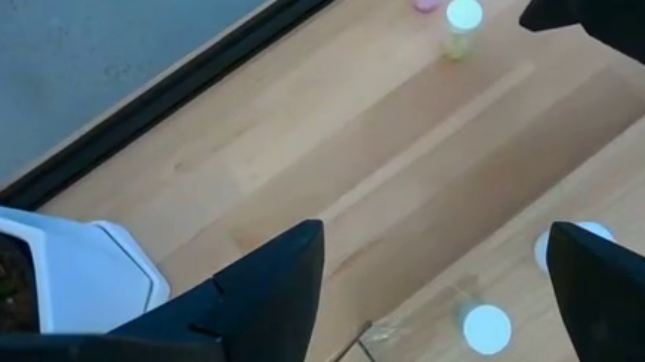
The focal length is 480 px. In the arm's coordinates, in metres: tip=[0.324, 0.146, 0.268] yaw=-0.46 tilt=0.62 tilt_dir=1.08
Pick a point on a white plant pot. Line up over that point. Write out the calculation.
White plant pot: at (49, 272)
Where the gripper would land: (400, 283)
Error right in the image ≈ -0.187 m
Error up in the image ≈ 0.002 m
Image right, in the arm's axes = (cos(yaw), sin(yaw)) = (cos(-0.46), sin(-0.46)) = (0.896, -0.444)
Image up, in the arm's axes = (-sin(yaw), cos(yaw)) = (0.444, 0.896)
Move = error right * image right + error up * image up = -0.187 * (0.896, -0.444) + 0.002 * (0.444, 0.896) = (-0.167, 0.085) m
Goal = tip + move = (0.324, 0.146) + (-0.167, 0.085) = (0.157, 0.231) m
Length of the move = sqrt((-0.167)^2 + 0.085^2) = 0.187 m
Lined up already (within 0.02 m)? 0.187 >= 0.02, so no
